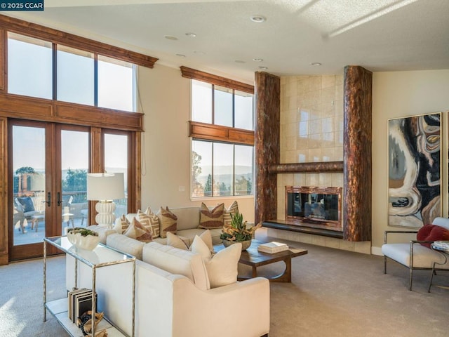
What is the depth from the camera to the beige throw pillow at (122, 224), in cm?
382.3
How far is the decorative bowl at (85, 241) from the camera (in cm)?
262.9
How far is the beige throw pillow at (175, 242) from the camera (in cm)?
268.9
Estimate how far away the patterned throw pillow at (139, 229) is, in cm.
344.9
